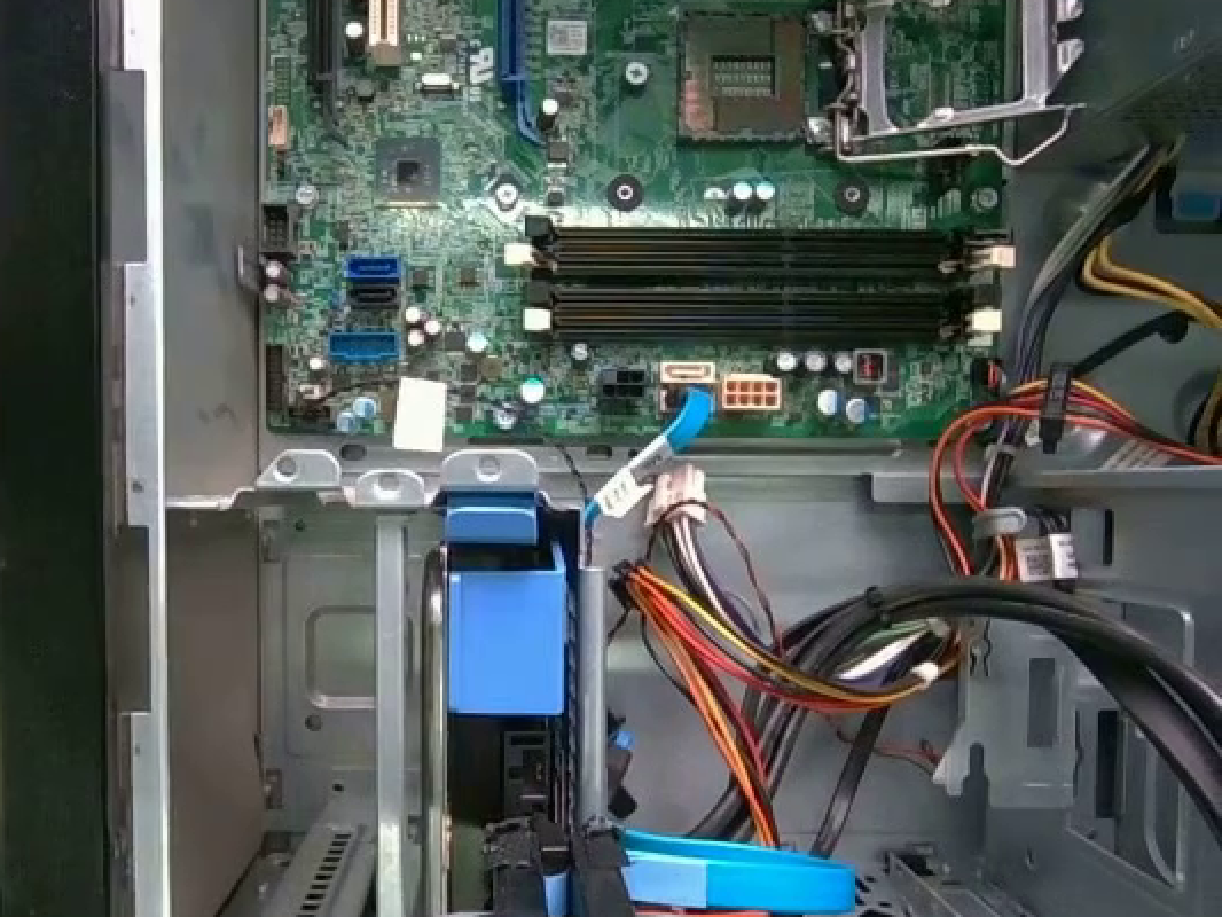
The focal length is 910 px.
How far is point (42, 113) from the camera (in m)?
0.15
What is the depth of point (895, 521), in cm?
31.2
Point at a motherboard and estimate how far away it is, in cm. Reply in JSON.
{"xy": [562, 200], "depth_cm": 29.8}
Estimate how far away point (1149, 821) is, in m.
0.29
